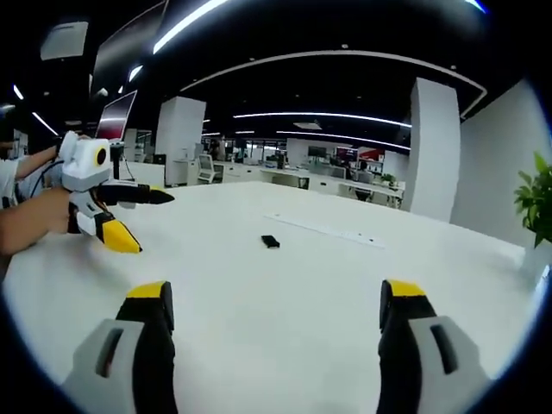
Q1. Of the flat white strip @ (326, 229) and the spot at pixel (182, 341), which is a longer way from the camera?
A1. the flat white strip @ (326, 229)

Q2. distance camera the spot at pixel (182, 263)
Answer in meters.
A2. 0.213 m

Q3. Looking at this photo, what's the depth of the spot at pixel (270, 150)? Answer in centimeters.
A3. 537.0 cm

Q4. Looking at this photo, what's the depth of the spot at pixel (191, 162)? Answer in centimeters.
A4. 365.0 cm

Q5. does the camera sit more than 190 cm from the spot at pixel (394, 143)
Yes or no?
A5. yes

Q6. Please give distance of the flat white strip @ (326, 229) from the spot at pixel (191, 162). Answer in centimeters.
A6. 394.6 cm

